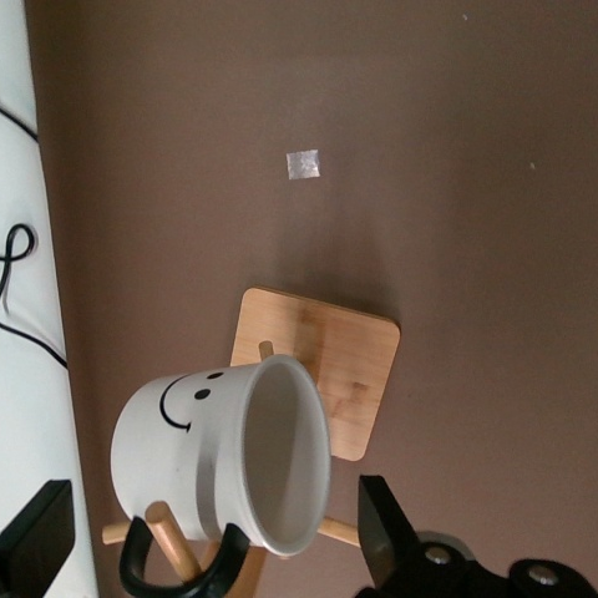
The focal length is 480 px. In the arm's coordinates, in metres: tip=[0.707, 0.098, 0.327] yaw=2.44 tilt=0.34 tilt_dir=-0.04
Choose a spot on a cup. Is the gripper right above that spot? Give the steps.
Cup: at (208, 456)
Spot straight below the gripper: (251, 425)
Gap right in the image: about -0.017 m
Gap up in the image: about -0.013 m
Image right, in the arm's axes = (cos(yaw), sin(yaw)) = (cos(2.44), sin(2.44)) = (-0.764, 0.645)
Image up, in the arm's axes = (-sin(yaw), cos(yaw)) = (-0.645, -0.764)
Move = gap right * image right + gap up * image up = -0.017 * (-0.764, 0.645) + (-0.013) * (-0.645, -0.764) = (0.021, -0.001) m
Target = tip + move = (0.707, 0.098) + (0.021, -0.001) = (0.728, 0.097) m
Distance to move = sqrt(0.021^2 + (-0.001)^2) = 0.021 m
Lined up (within 0.02 m)? 0.021 >= 0.02, so no
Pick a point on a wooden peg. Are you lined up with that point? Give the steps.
Wooden peg: at (166, 540)
Spot straight below the gripper: (251, 425)
Gap right in the image: about -0.023 m
Gap up in the image: about -0.031 m
Image right, in the arm's axes = (cos(yaw), sin(yaw)) = (cos(2.44), sin(2.44)) = (-0.764, 0.645)
Image up, in the arm's axes = (-sin(yaw), cos(yaw)) = (-0.645, -0.764)
Move = gap right * image right + gap up * image up = -0.023 * (-0.764, 0.645) + (-0.031) * (-0.645, -0.764) = (0.038, 0.009) m
Target = tip + move = (0.707, 0.098) + (0.038, 0.009) = (0.745, 0.107) m
Distance to move = sqrt(0.038^2 + 0.009^2) = 0.039 m
Lined up (within 0.02 m)? 0.039 >= 0.02, so no
